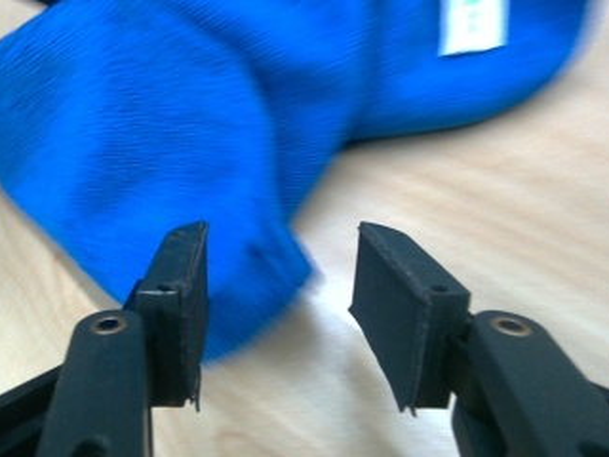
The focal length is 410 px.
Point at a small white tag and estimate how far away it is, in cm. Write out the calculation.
Pixel: (472, 23)
Edges: (440, 27), (507, 27)
Apparent span = 507 − 440 = 67 px
True span ≈ 2.7 cm
Depth = focal length × true span ÷ apparent span = 410 × 2.7 ÷ 67 = 16.5 cm
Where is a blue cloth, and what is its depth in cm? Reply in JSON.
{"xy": [158, 122], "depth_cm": 15.4}
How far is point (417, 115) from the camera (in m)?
0.163
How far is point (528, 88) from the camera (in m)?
0.161
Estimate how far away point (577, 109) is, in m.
0.162
